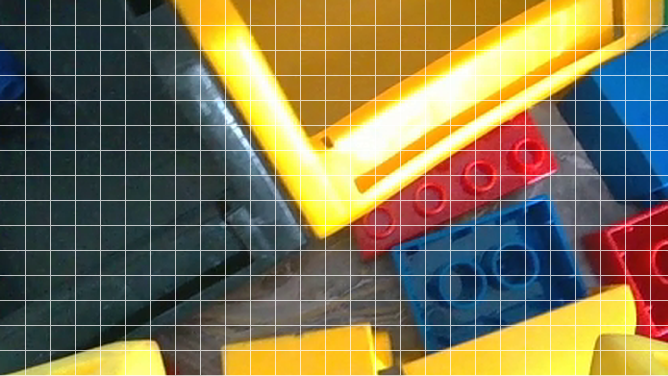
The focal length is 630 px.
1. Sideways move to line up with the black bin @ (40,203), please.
I'd say 10.4 cm to the left.
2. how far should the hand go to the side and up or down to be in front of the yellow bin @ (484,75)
I'd say 3.0 cm to the right and 1.5 cm up.
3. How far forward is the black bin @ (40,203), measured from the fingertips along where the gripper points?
About 9.7 cm, forward only.
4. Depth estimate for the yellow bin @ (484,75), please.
16.8 cm from the camera.
